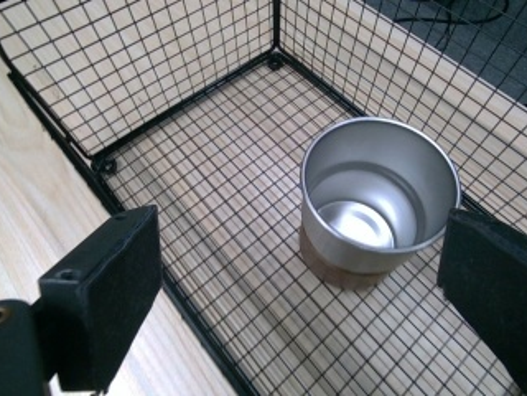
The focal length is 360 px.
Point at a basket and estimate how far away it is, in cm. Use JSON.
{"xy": [183, 94], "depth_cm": 32.7}
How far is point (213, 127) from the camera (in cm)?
30.8
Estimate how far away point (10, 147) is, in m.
0.304
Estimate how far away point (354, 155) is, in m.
0.222
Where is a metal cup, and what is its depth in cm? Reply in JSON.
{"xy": [379, 179], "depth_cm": 23.5}
